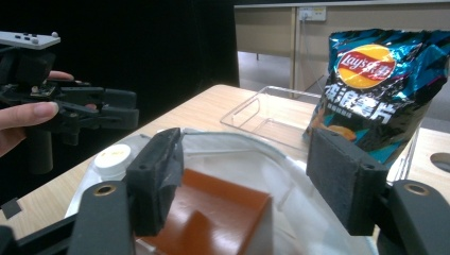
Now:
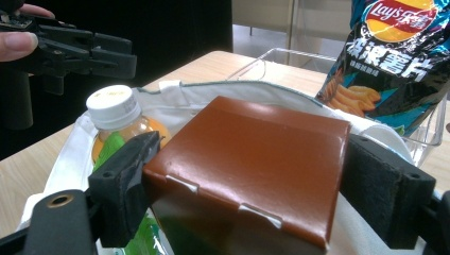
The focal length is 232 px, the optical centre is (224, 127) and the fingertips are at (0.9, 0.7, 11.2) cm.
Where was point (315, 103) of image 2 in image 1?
[281, 154]
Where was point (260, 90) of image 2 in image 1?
[239, 140]
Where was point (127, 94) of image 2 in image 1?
[126, 153]
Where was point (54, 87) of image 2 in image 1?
[70, 140]
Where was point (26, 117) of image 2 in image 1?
[46, 164]
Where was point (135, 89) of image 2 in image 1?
[138, 135]
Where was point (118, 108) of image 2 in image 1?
[118, 167]
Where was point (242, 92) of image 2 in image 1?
[225, 141]
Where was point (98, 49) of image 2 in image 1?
[106, 107]
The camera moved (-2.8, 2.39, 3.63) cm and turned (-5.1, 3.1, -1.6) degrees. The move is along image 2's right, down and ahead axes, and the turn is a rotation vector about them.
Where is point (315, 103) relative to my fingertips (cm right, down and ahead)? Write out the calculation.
In image 1: (281, 154)
Lens distortion: small
With the camera's turn undone = (281, 154) rotated by (5.1, -3.1, 1.6) degrees = (267, 134)
Disparity in x = 267 − 315 = -48 px
Pixels from centre = 267 − 224 = 43 px
Depth = (focal length × move right − pixels from centre × move ahead) ÷ disparity = (232 × (-2.8) − 43 × 3.63) ÷ (-48) = (-649.6 − 156.09) ÷ (-48) = -805.69 ÷ (-48) = 16.8 cm
Right of the camera = (x − centre x) × depth ÷ focal length = (315 − 224) × 16.8 ÷ 232 = 6.6 cm
Down from the camera = (y − centre y) × depth ÷ focal length = (103 − 127) × 16.8 ÷ 232 = -1.7 cm
Offset = (right, down, depth) − fingertips = (6.6, -1.7, 16.8) − (0.9, 0.7, 11.2) = (5.7, -2.4, 5.6) cm
Would the fingertips close on that exact spot? no
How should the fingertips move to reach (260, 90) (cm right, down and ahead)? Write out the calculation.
In image 1: (239, 140)
Lens distortion: small
With the camera's turn undone = (239, 140) rotated by (5.1, -3.1, 1.6) degrees = (226, 120)
Disparity in x = 226 − 260 = -34 px
Pixels from centre = 226 − 224 = 2 px
Depth = (focal length × move right − pixels from centre × move ahead) ÷ disparity = (232 × (-2.8) − 2 × 3.63) ÷ (-34) = (-649.6 − 7.26) ÷ (-34) = -656.86 ÷ (-34) = 19.3 cm
Right of the camera = (x − centre x) × depth ÷ focal length = (260 − 224) × 19.3 ÷ 232 = 3.0 cm
Down from the camera = (y − centre y) × depth ÷ focal length = (90 − 127) × 19.3 ÷ 232 = -3.1 cm
Offset = (right, down, depth) − fingertips = (3.0, -3.1, 19.3) − (0.9, 0.7, 11.2) = (2.1, -3.8, 8.1) cm
Would the fingertips close on that exact spot? no
